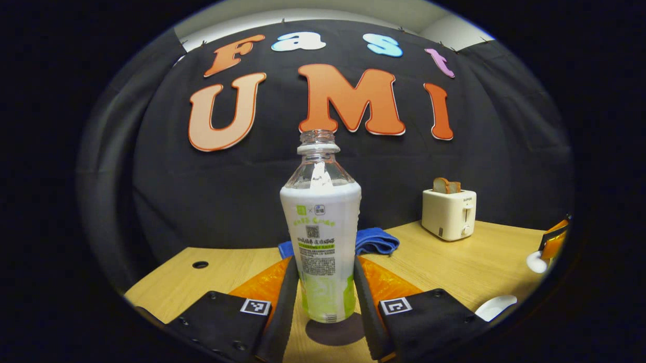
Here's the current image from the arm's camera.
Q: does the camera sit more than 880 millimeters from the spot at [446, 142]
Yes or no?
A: No
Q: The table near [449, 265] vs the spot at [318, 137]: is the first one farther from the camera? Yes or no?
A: Yes
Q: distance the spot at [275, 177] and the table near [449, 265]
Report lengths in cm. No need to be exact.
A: 51 centimeters
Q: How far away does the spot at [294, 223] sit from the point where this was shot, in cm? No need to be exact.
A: 10 centimeters
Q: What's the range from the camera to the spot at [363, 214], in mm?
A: 493 millimeters
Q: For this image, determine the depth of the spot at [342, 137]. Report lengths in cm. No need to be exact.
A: 46 centimeters
